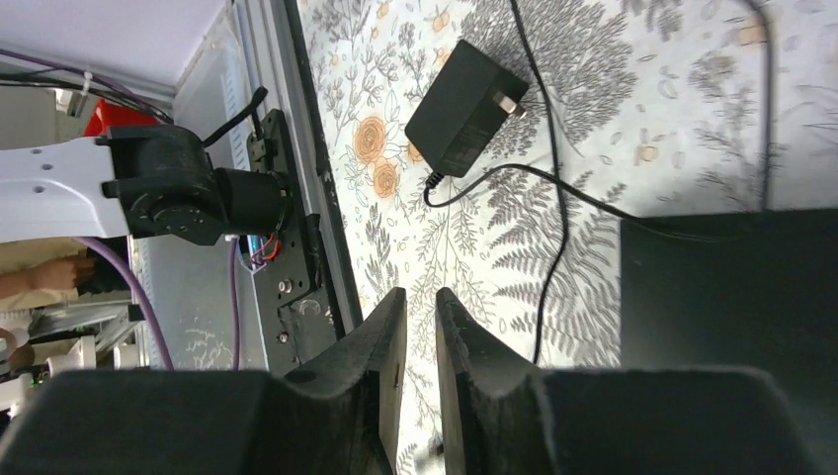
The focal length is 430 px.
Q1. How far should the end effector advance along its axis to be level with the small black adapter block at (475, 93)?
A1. 146 mm along the approach axis.

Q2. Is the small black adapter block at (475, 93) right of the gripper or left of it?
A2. It's right for the small black adapter block at (475, 93).

